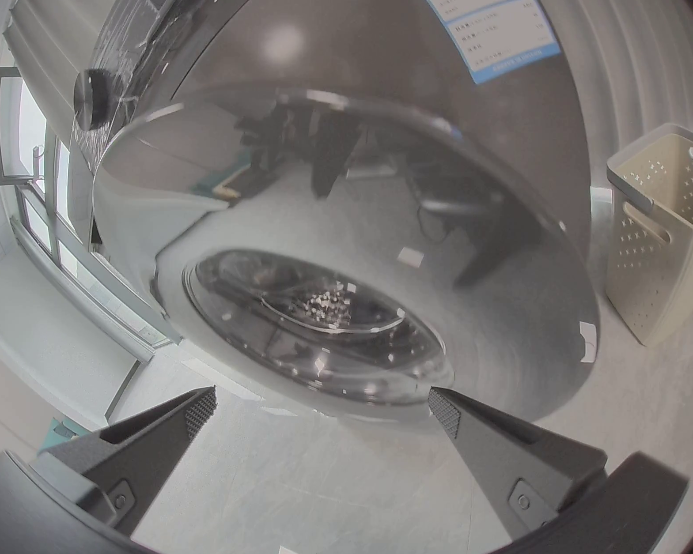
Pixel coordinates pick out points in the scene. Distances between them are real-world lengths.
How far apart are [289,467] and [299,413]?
0.190 m

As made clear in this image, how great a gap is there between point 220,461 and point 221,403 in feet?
1.073

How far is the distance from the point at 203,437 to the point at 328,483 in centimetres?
78.7

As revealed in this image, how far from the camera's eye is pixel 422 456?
18.04 inches

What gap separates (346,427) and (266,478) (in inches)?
13.66

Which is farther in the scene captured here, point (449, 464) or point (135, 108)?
point (449, 464)

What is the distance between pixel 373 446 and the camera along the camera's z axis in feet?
1.754

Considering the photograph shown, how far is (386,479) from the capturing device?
0.453 metres

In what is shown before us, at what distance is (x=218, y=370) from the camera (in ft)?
4.048

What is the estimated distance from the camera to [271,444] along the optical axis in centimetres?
68.3

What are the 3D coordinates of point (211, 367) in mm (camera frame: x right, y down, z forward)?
(-892, 617, 1320)

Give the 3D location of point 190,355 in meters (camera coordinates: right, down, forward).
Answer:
(-1.359, 0.704, 1.677)

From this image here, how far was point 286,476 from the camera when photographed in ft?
1.855

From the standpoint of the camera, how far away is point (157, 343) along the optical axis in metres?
2.293

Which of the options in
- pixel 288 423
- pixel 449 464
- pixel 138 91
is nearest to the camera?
pixel 138 91

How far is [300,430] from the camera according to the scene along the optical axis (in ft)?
2.224

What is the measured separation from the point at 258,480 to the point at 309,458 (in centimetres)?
23.1

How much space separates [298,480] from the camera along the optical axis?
21.28 inches

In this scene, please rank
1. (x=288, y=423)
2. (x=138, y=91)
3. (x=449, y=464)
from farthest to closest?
1. (x=288, y=423)
2. (x=449, y=464)
3. (x=138, y=91)

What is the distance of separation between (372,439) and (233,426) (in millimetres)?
675

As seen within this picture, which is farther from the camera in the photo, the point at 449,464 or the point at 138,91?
the point at 449,464

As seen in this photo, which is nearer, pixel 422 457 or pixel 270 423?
pixel 422 457

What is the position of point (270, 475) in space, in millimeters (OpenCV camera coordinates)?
(-231, 667, 586)
